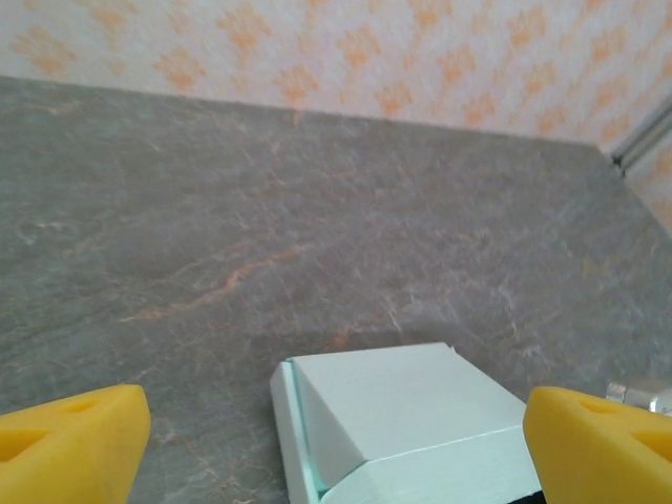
Q: How far into the scene is the box located at 399,421, counting from the camera, in cm? Roughly is fine. Digits only.
A: 24
Q: How far into the scene is the surface at 231,142, counting from the camera, in cm? Roughly is fine. Digits only.
A: 50
Q: How far into the scene is the surface at 474,28, counting from the camera, in cm? Roughly is fine. Digits only.
A: 52
Q: How far into the scene is the surface at 186,364, counting from the camera, in cm? Roughly is fine. Digits only.
A: 33
Q: How far into the scene is the surface at 151,376, counting from the camera, in cm? Roughly is fine. Digits only.
A: 32
Q: How far into the scene is the surface at 392,217, counting from the camera, in cm? Roughly is fine. Digits only.
A: 49
Q: checking depth order, the surface at 286,285 or the surface at 345,120 nearer the camera?
A: surface at 286,285
Q: How much is the distance from the box located at 399,421 to the surface at 392,217, in cm? Roughly is fine. Digits only.
A: 29
